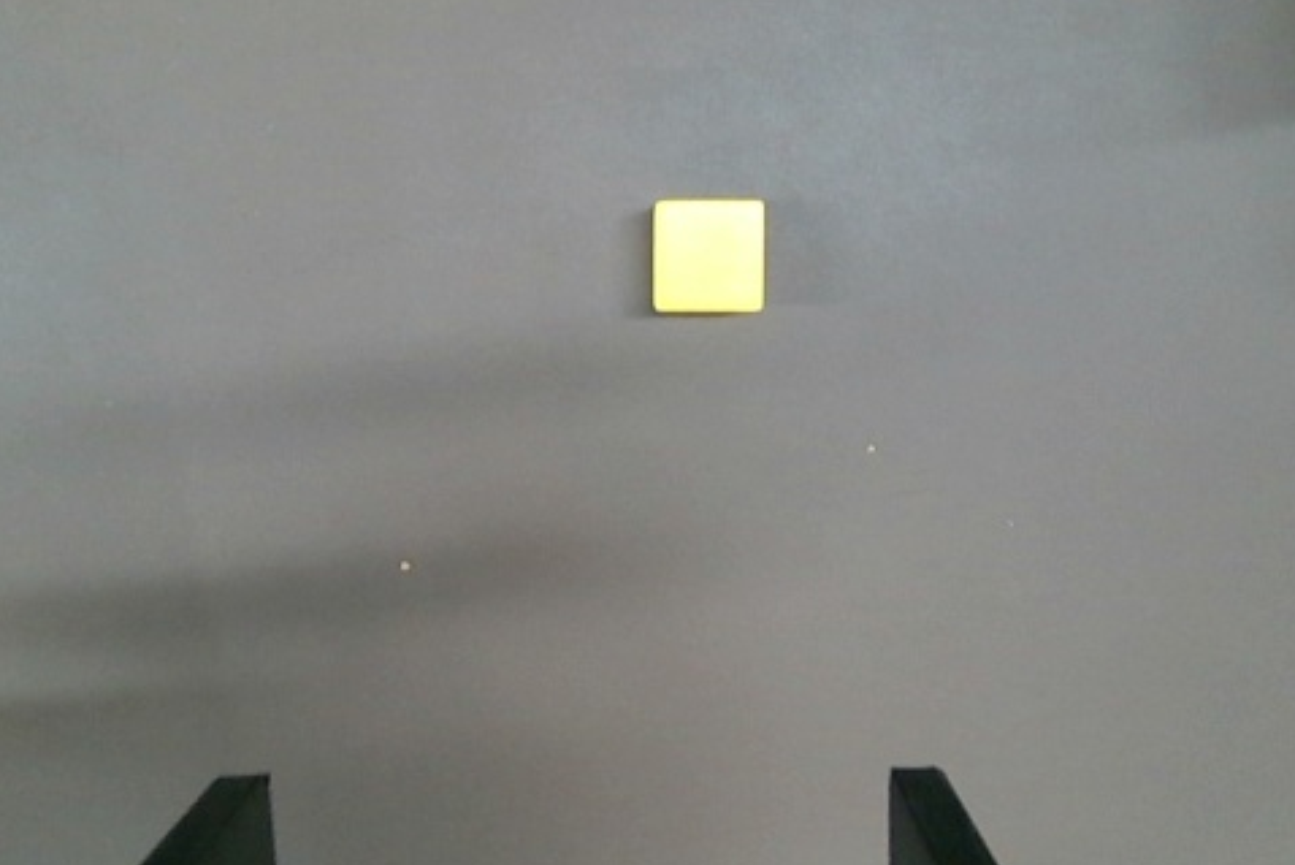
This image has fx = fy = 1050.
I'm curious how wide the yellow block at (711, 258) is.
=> Around 51 millimetres across.
